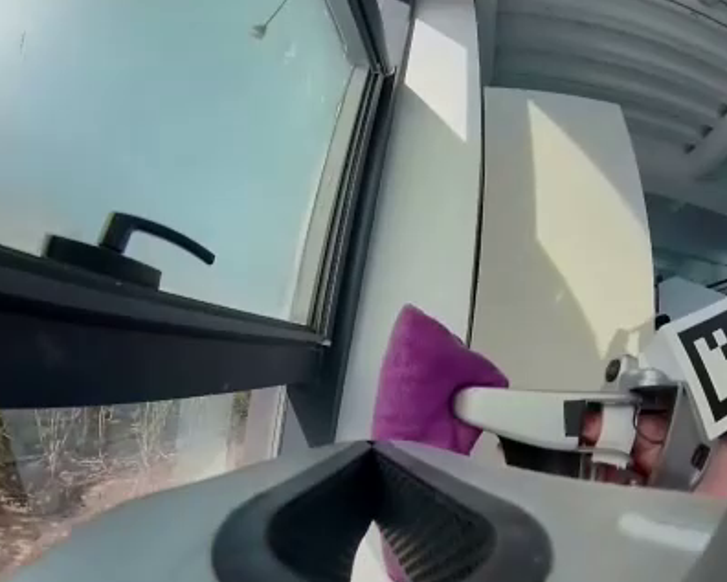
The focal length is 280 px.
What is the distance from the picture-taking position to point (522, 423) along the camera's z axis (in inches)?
5.09

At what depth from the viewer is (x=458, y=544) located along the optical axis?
56 millimetres

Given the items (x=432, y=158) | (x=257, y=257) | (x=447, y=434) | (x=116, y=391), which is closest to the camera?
(x=447, y=434)

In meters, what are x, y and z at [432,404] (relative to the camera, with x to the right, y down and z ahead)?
(0.041, 0.067, 0.154)

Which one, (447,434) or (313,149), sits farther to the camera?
(313,149)

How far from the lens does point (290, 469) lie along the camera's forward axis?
7.9cm

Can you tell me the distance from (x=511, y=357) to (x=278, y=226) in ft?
1.700

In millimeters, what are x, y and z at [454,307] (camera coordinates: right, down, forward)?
(190, 34, 562)

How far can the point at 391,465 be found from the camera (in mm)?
86

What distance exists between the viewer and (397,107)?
0.740 metres

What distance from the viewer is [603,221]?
50.1 centimetres

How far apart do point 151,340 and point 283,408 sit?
412mm

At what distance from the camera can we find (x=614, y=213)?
19.49 inches

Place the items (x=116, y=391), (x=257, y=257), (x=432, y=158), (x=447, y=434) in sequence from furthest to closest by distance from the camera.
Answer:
(x=432, y=158) → (x=257, y=257) → (x=116, y=391) → (x=447, y=434)

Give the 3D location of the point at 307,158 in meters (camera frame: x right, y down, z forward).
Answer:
(-0.119, -0.281, 0.554)

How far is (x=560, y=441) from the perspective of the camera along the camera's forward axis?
112mm

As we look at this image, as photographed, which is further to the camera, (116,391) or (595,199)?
(595,199)

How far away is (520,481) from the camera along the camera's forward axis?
0.210 ft

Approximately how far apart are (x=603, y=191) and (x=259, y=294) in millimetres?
784

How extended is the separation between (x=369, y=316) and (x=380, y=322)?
0.093 feet

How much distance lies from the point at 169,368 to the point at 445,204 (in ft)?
2.010

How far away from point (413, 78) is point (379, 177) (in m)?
0.418

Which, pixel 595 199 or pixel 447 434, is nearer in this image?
pixel 447 434
